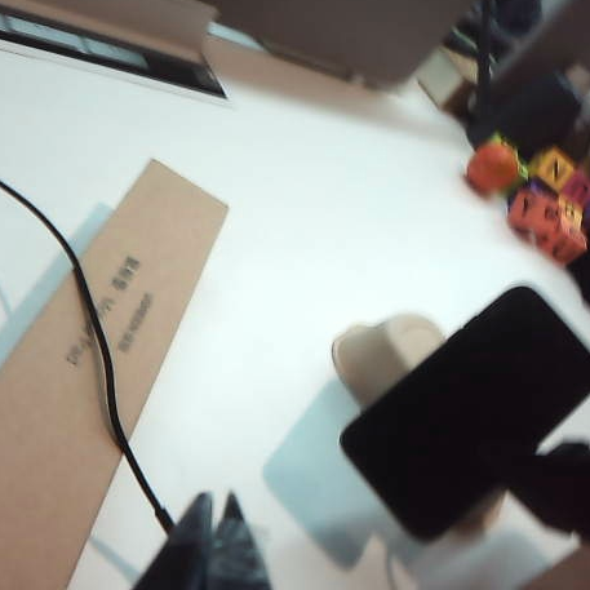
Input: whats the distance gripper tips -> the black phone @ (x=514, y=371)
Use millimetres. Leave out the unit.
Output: 304
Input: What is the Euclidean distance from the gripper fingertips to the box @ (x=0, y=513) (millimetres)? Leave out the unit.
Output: 169
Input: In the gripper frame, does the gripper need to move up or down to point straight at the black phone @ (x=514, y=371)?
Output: down
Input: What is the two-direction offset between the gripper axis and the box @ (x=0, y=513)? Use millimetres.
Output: 96 to the left, 107 down
